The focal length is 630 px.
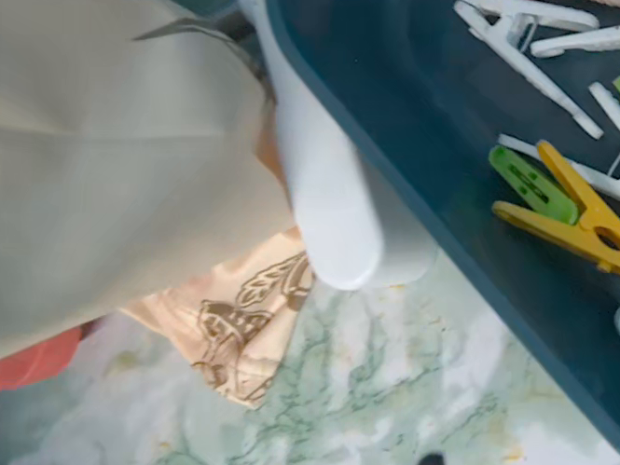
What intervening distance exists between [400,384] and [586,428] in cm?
7.7

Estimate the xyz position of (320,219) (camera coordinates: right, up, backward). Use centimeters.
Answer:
(0.5, 0.5, -23.5)

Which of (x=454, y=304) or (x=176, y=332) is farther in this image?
(x=176, y=332)

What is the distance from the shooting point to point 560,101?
0.709ft

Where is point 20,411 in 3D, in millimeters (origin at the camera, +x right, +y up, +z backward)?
(-126, -75, -381)

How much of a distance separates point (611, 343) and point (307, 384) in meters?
0.139

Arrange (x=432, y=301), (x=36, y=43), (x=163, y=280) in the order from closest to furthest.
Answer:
1. (x=36, y=43)
2. (x=163, y=280)
3. (x=432, y=301)

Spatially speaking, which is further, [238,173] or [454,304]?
[454,304]

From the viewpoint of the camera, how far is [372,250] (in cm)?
22.6

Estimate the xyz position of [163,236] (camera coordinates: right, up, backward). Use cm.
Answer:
(-3.8, 0.0, -20.6)

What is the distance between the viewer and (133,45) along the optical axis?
20.8cm

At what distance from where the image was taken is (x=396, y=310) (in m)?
0.267

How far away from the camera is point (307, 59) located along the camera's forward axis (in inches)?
8.35

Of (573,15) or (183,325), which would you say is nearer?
(573,15)

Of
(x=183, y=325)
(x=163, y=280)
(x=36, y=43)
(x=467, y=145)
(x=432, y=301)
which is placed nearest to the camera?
(x=36, y=43)

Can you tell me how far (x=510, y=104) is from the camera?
0.231 m

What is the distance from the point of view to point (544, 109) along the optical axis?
0.735ft

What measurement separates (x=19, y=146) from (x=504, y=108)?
148 millimetres

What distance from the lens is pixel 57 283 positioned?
7.26 inches

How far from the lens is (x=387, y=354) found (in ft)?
0.885

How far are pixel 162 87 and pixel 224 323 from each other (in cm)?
12.5

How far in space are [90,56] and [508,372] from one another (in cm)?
16.9

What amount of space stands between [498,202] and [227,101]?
9.7 cm
